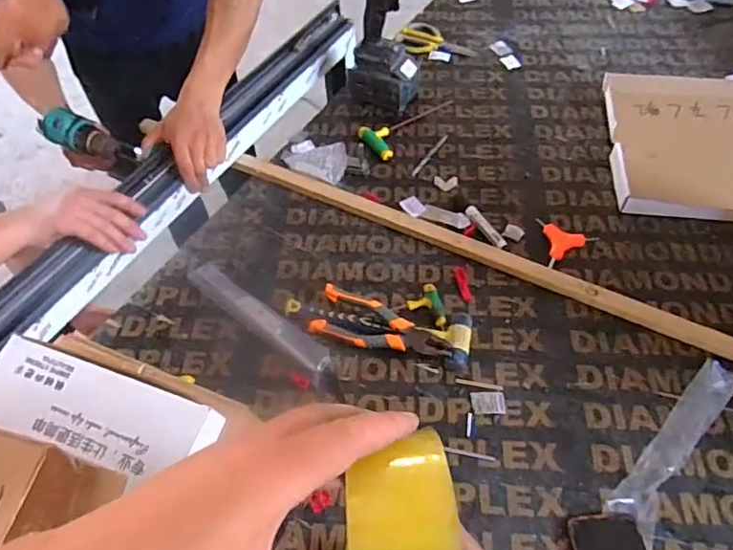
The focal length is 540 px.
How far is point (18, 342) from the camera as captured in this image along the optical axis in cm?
49.7

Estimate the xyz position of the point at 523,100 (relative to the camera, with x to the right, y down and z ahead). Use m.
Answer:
(0.300, -0.332, 1.044)

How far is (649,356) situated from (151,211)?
741 mm

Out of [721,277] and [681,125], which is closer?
[721,277]

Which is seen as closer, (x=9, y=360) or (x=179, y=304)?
(x=9, y=360)

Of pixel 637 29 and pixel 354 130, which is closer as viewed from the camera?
pixel 354 130

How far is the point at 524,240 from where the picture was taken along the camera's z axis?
0.843 metres

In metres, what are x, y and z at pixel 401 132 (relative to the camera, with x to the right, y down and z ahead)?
(0.065, -0.260, 0.995)

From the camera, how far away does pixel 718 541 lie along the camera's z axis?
1.914 feet

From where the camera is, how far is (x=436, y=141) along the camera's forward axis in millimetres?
980

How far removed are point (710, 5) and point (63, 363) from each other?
144.2cm

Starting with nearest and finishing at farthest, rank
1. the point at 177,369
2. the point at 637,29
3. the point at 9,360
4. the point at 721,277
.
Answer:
the point at 9,360, the point at 177,369, the point at 721,277, the point at 637,29

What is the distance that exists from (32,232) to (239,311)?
0.306 metres

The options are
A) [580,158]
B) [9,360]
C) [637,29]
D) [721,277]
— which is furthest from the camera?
[637,29]

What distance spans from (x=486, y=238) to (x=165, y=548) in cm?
72.3

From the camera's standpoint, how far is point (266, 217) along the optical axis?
88.5cm

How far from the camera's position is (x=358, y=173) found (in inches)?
36.46

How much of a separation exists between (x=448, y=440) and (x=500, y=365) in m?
0.128

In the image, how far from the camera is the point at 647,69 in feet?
3.586

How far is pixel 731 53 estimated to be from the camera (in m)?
1.107

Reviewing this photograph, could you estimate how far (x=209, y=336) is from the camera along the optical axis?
2.445 ft

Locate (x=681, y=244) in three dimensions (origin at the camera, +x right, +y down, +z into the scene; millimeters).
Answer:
(492, -47, 841)

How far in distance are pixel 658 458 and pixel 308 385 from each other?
0.422 meters
